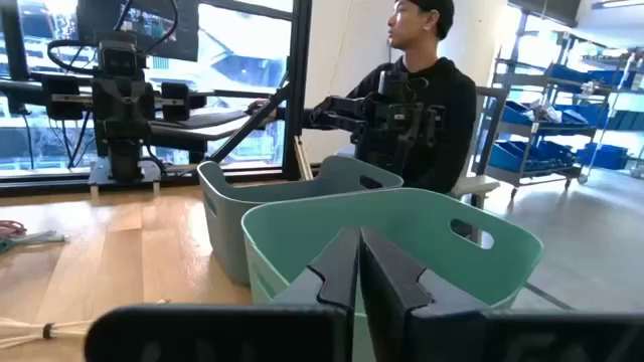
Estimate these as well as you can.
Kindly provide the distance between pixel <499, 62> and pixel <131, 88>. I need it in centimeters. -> 375.1
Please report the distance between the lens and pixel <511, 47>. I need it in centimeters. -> 355.2
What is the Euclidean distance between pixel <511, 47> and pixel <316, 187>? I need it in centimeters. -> 391.5
